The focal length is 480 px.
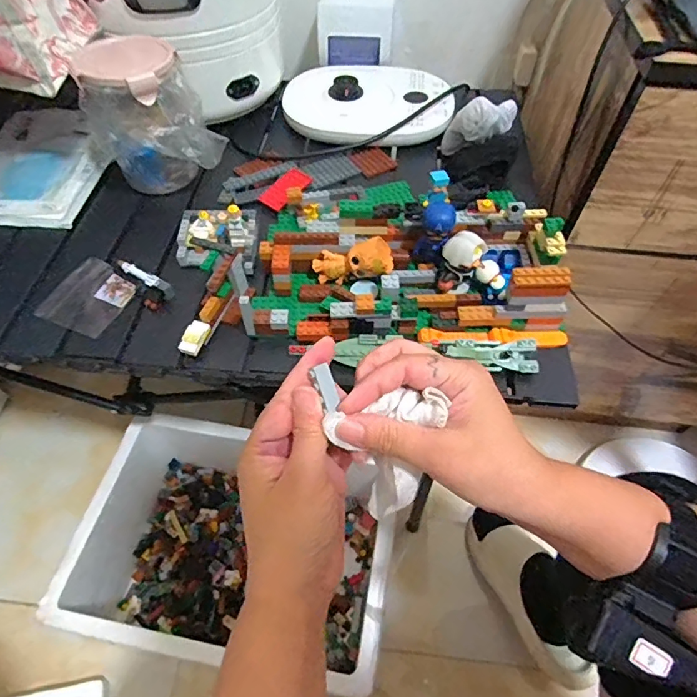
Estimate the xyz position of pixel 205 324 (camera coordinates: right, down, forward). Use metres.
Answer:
(-0.134, -0.023, 0.453)

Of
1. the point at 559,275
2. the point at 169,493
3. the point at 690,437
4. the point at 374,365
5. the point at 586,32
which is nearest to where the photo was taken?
the point at 374,365

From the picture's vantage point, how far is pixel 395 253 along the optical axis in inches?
19.56

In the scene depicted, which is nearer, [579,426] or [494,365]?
[494,365]

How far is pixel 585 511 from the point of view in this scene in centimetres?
26.7

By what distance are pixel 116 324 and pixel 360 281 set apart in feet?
0.80

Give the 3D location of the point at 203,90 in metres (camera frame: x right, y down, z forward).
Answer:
(-0.176, -0.313, 0.587)

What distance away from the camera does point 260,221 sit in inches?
22.20

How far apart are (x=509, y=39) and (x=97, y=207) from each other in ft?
2.38

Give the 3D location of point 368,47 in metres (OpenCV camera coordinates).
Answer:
(0.030, -0.453, 0.726)

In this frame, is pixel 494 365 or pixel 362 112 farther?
pixel 362 112

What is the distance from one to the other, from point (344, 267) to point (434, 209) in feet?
0.33

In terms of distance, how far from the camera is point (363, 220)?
478mm

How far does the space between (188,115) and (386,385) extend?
420 mm

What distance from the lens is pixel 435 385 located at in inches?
11.03

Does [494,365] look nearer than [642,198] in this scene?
Yes

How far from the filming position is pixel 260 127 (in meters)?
0.71

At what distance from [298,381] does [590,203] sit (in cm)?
42.9

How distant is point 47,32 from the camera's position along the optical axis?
1.626 ft

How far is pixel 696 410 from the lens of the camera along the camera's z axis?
2.742ft

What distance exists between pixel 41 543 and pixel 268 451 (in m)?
0.70

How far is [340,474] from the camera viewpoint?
1.030 feet

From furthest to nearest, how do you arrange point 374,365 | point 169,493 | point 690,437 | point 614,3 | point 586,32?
point 690,437
point 169,493
point 586,32
point 614,3
point 374,365
